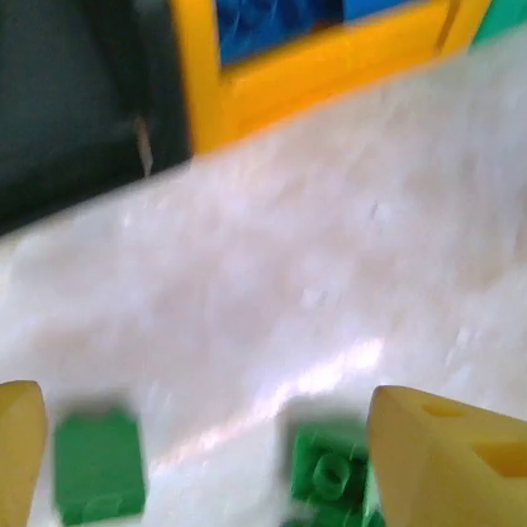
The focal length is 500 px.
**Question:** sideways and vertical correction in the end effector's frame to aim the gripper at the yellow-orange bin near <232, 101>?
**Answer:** 0.8 centimetres right and 3.8 centimetres up

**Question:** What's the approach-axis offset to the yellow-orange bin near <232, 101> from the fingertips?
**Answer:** 9.1 centimetres

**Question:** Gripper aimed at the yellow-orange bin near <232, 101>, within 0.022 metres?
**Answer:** no

